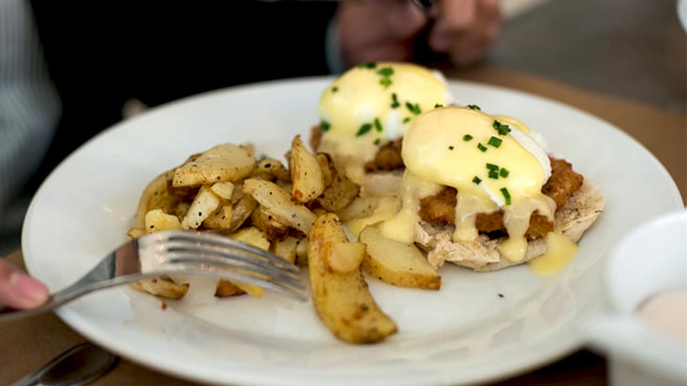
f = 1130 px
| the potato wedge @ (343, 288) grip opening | 0.8 in |
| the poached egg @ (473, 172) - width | 2.6 in |
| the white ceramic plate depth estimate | 17.5 in |
